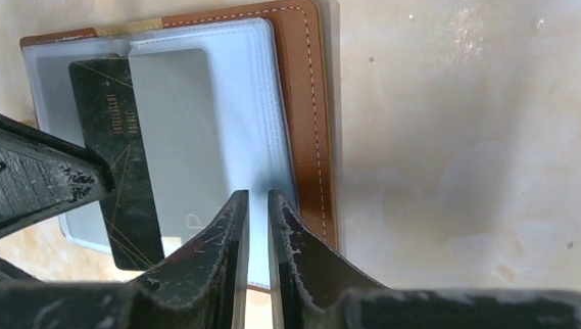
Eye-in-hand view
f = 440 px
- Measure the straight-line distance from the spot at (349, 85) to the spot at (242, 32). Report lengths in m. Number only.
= 0.038
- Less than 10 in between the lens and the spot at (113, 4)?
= yes
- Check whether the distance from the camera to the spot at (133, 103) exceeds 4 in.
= yes
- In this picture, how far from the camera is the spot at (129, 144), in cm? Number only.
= 17.0
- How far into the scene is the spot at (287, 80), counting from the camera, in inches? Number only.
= 5.4
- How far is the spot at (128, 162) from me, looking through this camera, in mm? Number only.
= 173
